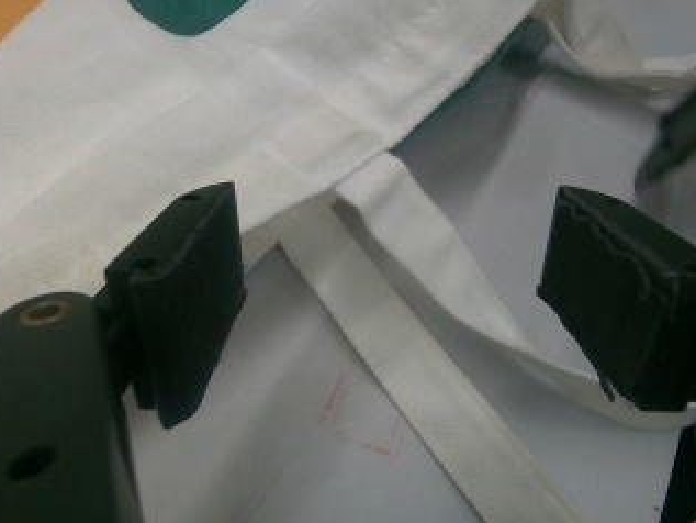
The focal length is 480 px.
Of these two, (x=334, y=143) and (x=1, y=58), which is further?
(x=1, y=58)

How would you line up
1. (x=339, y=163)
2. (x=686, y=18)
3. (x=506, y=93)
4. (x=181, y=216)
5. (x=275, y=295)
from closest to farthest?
(x=181, y=216), (x=339, y=163), (x=275, y=295), (x=506, y=93), (x=686, y=18)

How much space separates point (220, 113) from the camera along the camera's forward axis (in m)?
0.154

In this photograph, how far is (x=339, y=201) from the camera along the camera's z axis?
7.24 inches

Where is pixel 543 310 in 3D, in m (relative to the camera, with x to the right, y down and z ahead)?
(0.075, 0.019, 0.180)

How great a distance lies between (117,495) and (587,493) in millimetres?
152

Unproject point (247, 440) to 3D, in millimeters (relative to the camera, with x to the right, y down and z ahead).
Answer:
(-31, 54, 146)

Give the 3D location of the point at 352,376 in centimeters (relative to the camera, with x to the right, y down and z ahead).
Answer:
(0.2, 3.8, 15.9)

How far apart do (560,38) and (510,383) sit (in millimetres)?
177

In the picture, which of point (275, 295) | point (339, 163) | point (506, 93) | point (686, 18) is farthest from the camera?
point (686, 18)

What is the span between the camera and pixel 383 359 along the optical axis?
0.524ft

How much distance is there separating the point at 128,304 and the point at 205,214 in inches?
0.97

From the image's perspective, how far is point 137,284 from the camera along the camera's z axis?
0.240 feet

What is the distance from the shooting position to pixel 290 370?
0.157 m

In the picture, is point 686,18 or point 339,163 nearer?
point 339,163

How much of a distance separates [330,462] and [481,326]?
0.065 meters

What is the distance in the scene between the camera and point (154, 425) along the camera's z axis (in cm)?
14.5

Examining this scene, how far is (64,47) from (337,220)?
0.125 m

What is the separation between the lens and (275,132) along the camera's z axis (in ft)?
0.494

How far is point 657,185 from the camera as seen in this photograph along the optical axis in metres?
0.220

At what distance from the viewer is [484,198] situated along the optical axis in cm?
20.2

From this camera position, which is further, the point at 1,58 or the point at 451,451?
the point at 1,58
